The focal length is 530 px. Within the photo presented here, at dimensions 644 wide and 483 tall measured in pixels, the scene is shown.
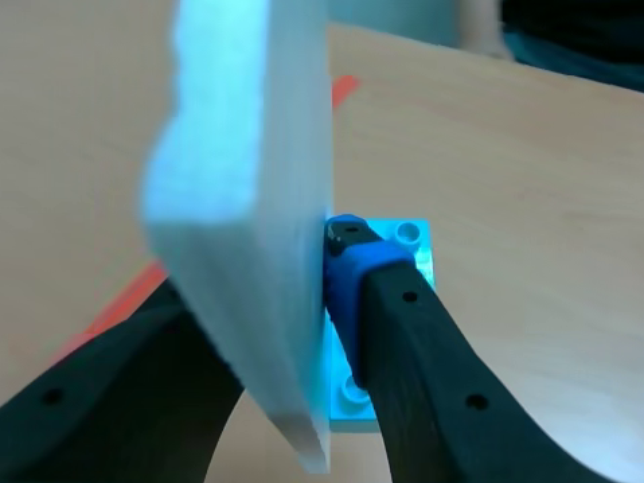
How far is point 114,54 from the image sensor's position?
1.746 feet

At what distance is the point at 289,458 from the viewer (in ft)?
0.830

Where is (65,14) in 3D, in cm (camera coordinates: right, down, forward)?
(-29.0, -25.7, 60.2)

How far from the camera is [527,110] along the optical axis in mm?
431

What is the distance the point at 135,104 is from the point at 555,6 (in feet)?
1.742

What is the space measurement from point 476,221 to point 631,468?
17.0 centimetres

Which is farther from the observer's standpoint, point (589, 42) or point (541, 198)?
point (589, 42)

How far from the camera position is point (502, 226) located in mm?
345

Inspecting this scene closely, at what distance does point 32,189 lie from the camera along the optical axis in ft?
1.307

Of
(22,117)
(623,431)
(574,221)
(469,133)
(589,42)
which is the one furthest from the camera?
(589,42)

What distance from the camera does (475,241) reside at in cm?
33.8

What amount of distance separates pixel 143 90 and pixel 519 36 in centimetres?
52.0

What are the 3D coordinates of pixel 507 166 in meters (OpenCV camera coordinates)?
(0.140, -0.057, 0.386)

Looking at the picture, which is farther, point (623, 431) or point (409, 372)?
point (623, 431)

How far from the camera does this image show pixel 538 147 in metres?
0.398

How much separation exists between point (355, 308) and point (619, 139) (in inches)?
15.49

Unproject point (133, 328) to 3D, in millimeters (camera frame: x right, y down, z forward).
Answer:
(-28, 13, 80)

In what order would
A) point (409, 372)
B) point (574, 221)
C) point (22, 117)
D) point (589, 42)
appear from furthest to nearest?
point (589, 42) > point (22, 117) > point (574, 221) > point (409, 372)

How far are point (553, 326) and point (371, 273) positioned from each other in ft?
0.779

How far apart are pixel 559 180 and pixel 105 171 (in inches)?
13.35

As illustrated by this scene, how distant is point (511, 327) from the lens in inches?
11.55

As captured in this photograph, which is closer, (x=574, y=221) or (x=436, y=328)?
(x=436, y=328)

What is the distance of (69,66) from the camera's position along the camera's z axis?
0.520 meters
